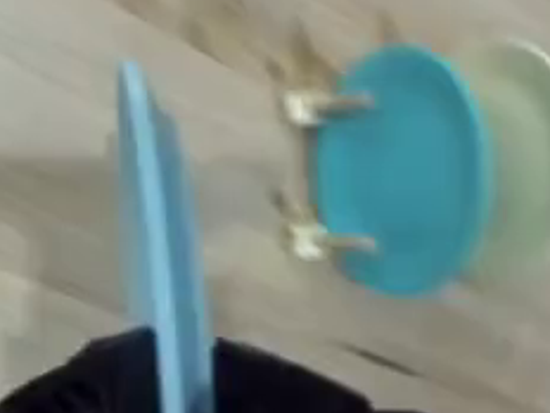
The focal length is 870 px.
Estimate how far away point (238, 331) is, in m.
0.454
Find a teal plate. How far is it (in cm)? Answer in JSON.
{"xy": [399, 153], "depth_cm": 39.1}
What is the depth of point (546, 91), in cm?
36.9
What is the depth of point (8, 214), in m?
0.413
